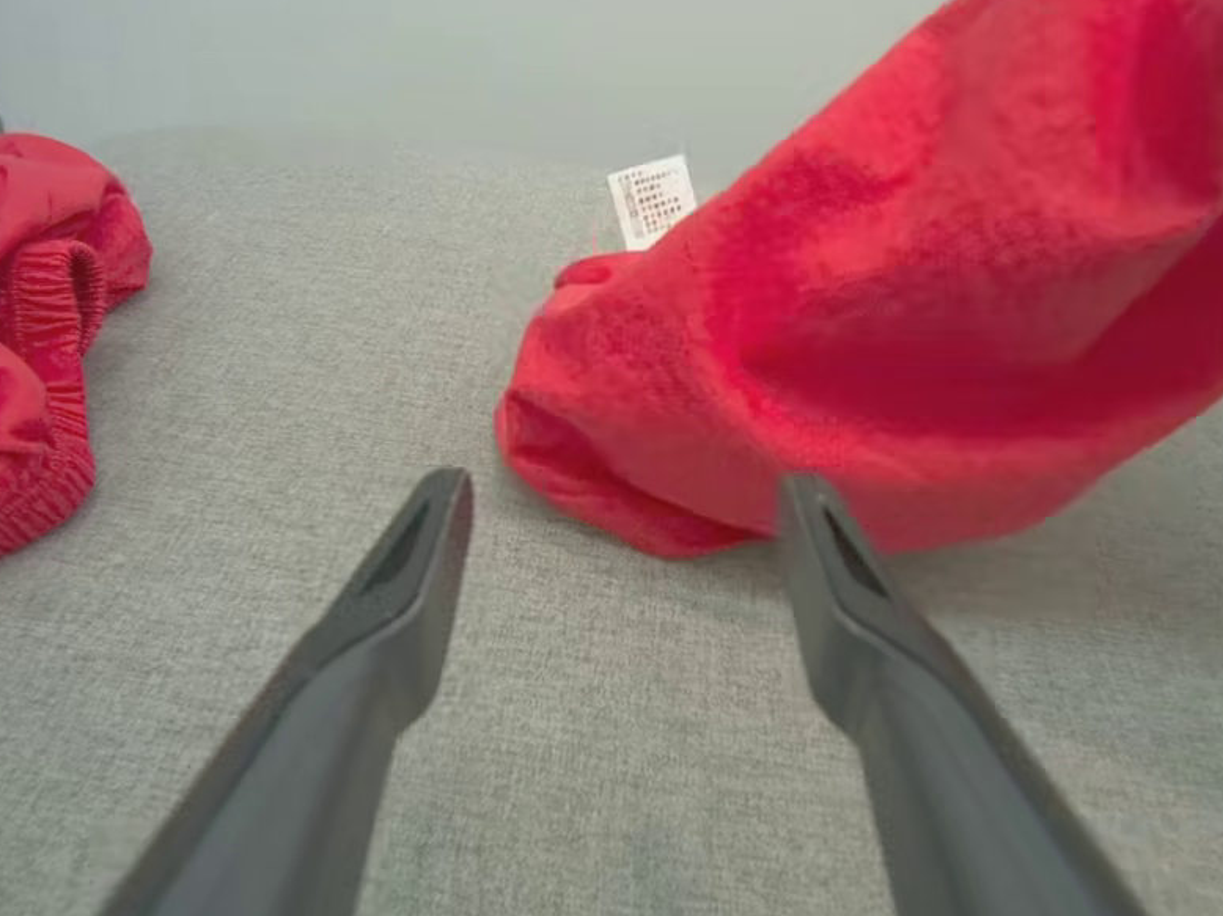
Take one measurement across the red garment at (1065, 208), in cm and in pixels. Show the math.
True size ≈ 9.5 cm
Edges: (932, 16), (1205, 408)
Size in the image = √((1205 - 932)² + (408 - 16)²) = 478 px
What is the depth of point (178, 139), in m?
0.41
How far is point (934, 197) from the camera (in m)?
0.14
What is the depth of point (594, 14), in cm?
63.6
